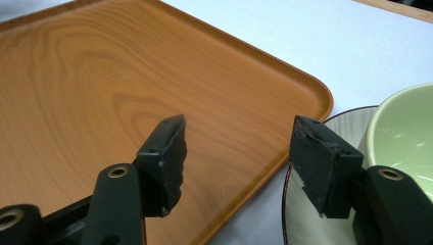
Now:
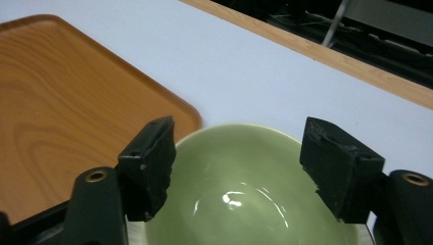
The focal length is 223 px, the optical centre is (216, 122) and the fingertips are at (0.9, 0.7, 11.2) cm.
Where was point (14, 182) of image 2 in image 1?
[123, 155]
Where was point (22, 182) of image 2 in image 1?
[131, 156]
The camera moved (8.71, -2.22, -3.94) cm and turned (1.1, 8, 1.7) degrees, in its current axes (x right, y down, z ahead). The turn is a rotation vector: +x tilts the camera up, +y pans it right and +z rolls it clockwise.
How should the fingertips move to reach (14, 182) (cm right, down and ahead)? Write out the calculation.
Same point in image 1: (123, 155)
Lens distortion: small
Corrected for the turn = (123, 155) rotated by (-1.1, -8, -1.7) degrees = (85, 165)
Disparity in x = 85 - 14 = 71 px
Pixels from centre = 85 - 216 = -131 px
Depth = (focal length * move right - pixels from centre * move ahead) / disparity = (223 * 8.71 - (-131) * (-3.94)) / 71 = (1942.33 - 516.14) / 71 = 1426.19 / 71 = 20.1 cm
Right of the camera: about -18.4 cm
Down from the camera: about 5.4 cm
Offset = (right, down, depth) - fingertips = (-18.4, 5.4, 20.1) - (0.9, 0.7, 11.2) = (-19.3, 4.7, 8.9) cm
Between the fingers? no
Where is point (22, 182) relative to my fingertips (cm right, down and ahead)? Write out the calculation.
Same point in image 1: (131, 156)
Lens distortion: small
Corrected for the turn = (131, 156) rotated by (-1.1, -8, -1.7) degrees = (94, 166)
Disparity in x = 94 - 22 = 72 px
Pixels from centre = 94 - 216 = -122 px
Depth = (focal length * move right - pixels from centre * move ahead) / disparity = (223 * 8.71 - (-122) * (-3.94)) / 72 = (1942.33 - 480.68) / 72 = 1461.65 / 72 = 20.3 cm
Right of the camera = (x - centre x) * depth / focal length = (22 - 216) * 20.3 / 223 = -17.7 cm
Down from the camera = (y - centre y) * depth / focal length = (182 - 122) * 20.3 / 223 = 5.5 cm
Offset = (right, down, depth) - fingertips = (-17.7, 5.5, 20.3) - (0.9, 0.7, 11.2) = (-18.6, 4.8, 9.1) cm
Between the fingers? no
